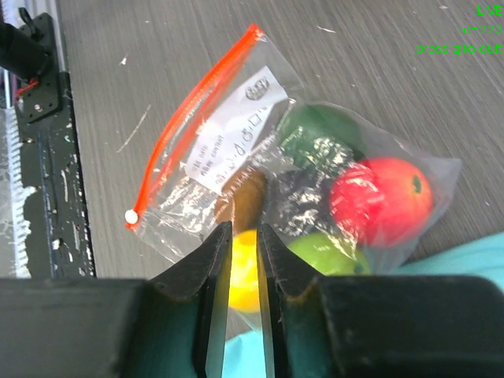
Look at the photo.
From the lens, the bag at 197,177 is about 31.8 centimetres away.
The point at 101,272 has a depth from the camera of 39.2 centimetres.
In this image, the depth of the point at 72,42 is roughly 50.4 centimetres.
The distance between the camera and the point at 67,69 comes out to 49.6 centimetres.
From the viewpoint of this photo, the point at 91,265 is 40.0 centimetres away.
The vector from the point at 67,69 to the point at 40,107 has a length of 7.6 centimetres.
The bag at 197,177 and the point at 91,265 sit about 20.5 centimetres from each other.
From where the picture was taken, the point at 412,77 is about 32.6 centimetres away.
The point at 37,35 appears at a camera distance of 51.7 centimetres.
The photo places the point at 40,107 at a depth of 47.7 centimetres.
